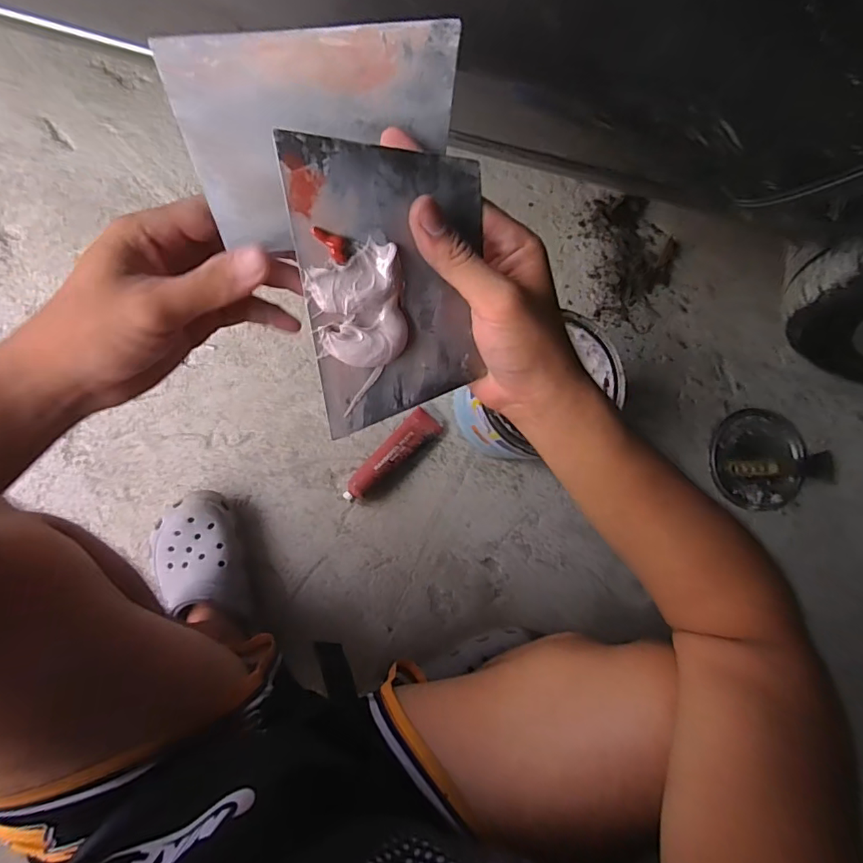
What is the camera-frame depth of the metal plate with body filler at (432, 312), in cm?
25.5
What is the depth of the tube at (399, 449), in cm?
70.8
